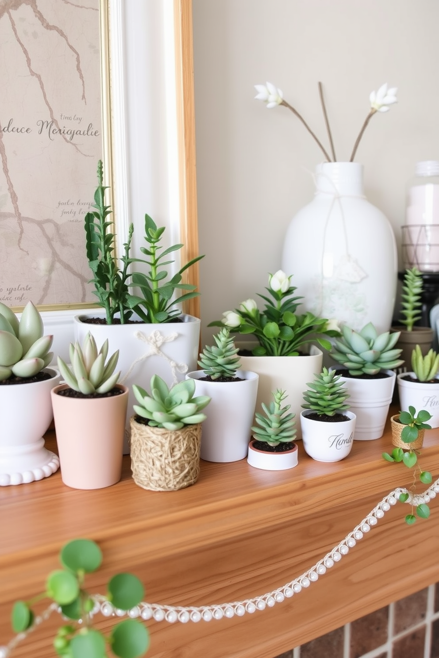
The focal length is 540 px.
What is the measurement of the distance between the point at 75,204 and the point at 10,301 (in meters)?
0.14

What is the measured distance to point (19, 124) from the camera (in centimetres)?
60

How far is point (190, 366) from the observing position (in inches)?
23.5

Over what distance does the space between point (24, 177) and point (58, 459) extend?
316mm

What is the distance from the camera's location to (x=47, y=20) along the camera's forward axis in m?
0.60

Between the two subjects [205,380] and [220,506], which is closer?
[220,506]

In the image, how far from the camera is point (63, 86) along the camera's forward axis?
617mm

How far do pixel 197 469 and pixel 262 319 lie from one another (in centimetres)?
24

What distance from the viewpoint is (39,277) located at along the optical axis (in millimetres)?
626

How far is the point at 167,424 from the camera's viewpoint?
0.46 metres

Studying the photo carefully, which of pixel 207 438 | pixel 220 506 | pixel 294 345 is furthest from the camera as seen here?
pixel 294 345

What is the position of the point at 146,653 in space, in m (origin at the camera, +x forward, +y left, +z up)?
(0.56, 0.08, -0.34)

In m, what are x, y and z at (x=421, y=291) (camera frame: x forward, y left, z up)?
(0.86, -0.33, 0.06)

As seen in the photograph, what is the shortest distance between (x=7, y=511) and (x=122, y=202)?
0.37 m

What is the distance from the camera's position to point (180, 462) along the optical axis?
485 mm

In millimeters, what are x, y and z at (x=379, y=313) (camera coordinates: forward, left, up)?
(745, -222, 22)

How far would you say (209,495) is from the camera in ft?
1.58

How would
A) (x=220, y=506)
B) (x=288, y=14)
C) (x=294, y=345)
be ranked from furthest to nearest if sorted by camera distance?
(x=288, y=14) > (x=294, y=345) > (x=220, y=506)

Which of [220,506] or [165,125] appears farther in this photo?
[165,125]

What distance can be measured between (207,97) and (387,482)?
55 centimetres

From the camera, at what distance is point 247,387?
55 centimetres

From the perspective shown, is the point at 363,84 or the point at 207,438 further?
the point at 363,84

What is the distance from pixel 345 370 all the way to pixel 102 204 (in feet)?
1.17
